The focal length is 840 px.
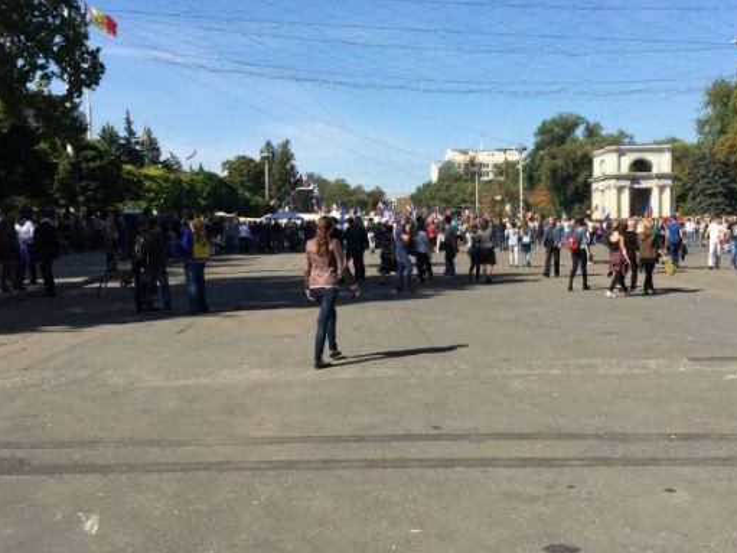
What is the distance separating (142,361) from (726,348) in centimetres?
722

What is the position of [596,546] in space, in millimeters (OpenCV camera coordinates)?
(1173, 1390, 4251)

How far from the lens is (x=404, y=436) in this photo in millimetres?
6497

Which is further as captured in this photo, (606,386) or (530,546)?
(606,386)

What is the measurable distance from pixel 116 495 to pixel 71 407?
2.76 metres

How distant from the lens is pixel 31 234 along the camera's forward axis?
2199cm

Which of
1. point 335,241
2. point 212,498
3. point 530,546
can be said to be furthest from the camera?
point 335,241

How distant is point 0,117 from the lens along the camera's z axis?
32778 millimetres

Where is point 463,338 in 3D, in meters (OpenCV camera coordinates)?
(1.33, 0.87, 11.68)

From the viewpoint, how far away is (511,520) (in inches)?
183

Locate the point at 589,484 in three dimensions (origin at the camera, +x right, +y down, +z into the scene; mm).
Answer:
(1395, 1315, 5233)

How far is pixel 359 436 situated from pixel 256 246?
37.5 m

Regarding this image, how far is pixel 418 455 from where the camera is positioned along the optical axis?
235 inches

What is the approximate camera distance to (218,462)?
19.6 feet

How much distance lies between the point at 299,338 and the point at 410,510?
722cm

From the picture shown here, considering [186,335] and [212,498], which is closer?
[212,498]

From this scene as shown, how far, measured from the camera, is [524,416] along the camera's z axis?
7053mm

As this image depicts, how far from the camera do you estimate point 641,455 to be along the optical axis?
581 centimetres

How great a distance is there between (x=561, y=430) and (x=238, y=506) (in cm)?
274

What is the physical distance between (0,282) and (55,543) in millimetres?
17323

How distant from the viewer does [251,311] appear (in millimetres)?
15598

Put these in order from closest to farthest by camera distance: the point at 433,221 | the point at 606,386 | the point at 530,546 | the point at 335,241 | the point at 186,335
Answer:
the point at 530,546, the point at 606,386, the point at 335,241, the point at 186,335, the point at 433,221

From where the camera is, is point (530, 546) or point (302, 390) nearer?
point (530, 546)
